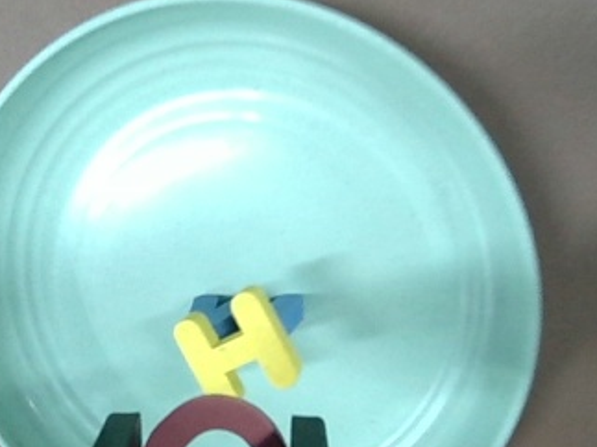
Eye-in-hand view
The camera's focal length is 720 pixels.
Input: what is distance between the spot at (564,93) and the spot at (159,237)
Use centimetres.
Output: 14.3 centimetres
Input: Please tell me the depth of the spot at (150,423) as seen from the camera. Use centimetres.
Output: 27.0 centimetres
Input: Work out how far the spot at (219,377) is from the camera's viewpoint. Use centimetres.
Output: 21.7 centimetres
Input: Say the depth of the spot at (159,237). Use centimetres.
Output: 25.5 centimetres
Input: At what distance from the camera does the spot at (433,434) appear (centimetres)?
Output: 24.6 centimetres
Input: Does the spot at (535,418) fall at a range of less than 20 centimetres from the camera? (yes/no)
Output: no
